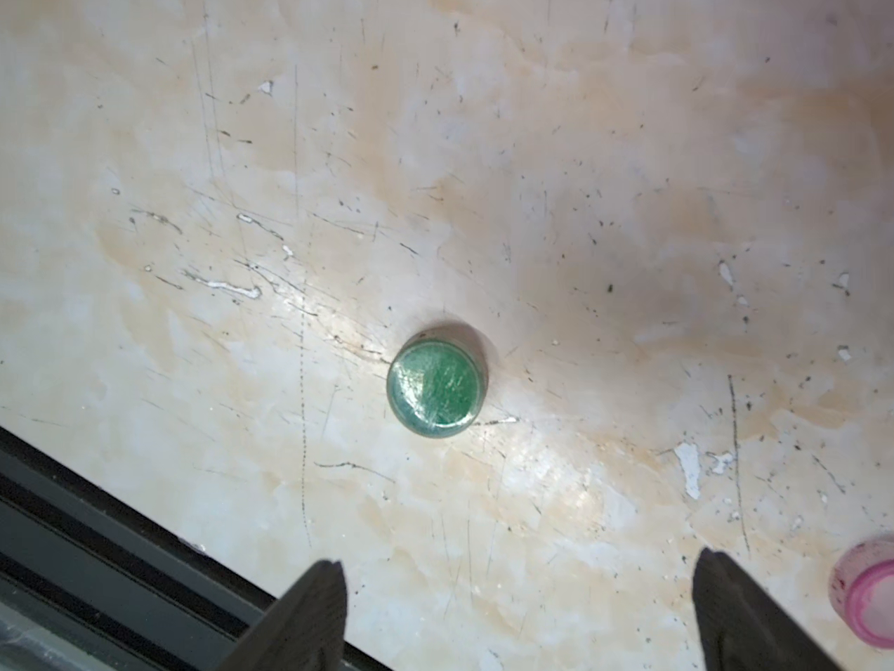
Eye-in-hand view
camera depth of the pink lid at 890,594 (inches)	6.7
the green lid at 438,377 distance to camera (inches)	6.2
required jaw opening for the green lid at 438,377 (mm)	32
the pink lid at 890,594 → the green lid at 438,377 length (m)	0.177
